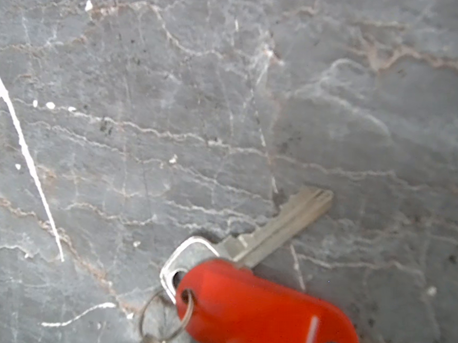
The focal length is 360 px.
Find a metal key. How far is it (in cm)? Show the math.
Location: (245, 248)
Endpoints: (160, 279), (330, 203)
Apparent size = √((330 - 160)² + (279 - 203)²) = 186 px
Actual size ≈ 5.4 cm
Depth = focal length × actual size / apparent size = 360 × 5.4 / 186 = 10.5 cm
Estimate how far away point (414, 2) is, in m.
0.085
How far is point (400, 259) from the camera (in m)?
0.085
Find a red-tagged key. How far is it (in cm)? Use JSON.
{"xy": [262, 323], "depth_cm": 8.9}
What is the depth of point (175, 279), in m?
0.107
